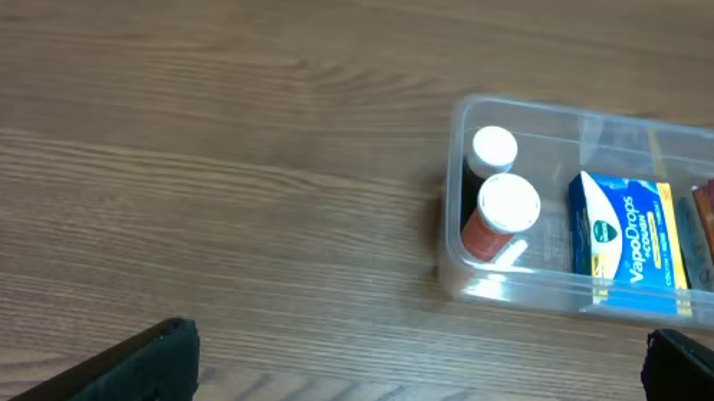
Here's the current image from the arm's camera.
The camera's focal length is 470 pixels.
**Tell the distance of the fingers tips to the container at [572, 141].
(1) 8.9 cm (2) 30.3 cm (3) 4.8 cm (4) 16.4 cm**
(2)

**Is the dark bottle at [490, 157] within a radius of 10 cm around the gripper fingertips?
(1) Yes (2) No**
(2)

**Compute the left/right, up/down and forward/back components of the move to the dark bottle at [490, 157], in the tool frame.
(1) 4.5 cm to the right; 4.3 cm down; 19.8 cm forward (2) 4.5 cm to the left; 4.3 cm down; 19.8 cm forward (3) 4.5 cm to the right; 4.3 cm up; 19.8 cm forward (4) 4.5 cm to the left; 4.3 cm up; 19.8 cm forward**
(1)

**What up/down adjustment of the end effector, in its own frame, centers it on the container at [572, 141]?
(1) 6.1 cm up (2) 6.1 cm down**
(2)

